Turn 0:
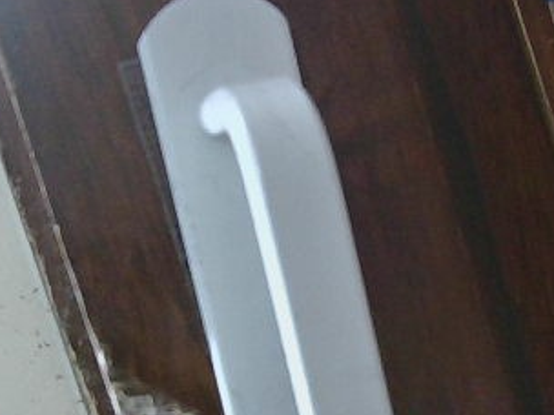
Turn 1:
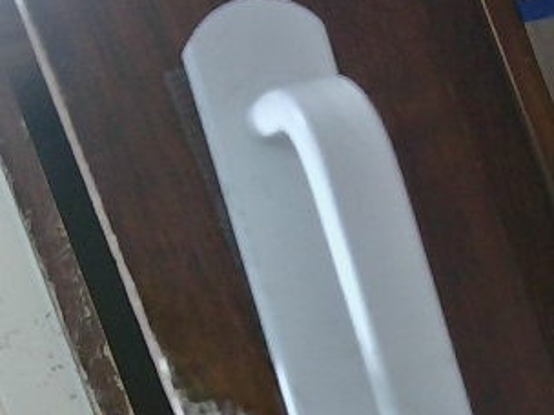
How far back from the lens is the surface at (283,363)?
Approximately 15.9 centimeters.
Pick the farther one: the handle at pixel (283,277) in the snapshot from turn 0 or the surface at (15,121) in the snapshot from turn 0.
The surface at (15,121) in the snapshot from turn 0.
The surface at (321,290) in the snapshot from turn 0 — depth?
Approximately 13.1 centimeters.
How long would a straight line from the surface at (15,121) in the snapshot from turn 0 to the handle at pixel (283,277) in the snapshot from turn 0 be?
Approximately 17.4 centimeters.
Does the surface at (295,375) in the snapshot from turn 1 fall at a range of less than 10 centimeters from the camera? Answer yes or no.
No.
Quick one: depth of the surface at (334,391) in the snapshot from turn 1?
Approximately 15.9 centimeters.
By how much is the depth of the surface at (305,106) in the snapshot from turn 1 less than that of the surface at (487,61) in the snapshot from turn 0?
17.2 centimeters.
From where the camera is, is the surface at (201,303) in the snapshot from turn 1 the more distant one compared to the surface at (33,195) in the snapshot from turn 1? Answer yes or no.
No.
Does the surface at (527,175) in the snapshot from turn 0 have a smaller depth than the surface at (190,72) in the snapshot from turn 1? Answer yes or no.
No.
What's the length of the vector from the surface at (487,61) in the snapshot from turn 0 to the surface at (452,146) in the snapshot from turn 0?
Approximately 3.5 centimeters.
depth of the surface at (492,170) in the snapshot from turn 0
Approximately 31.2 centimeters.
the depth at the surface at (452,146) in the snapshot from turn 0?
Approximately 30.9 centimeters.
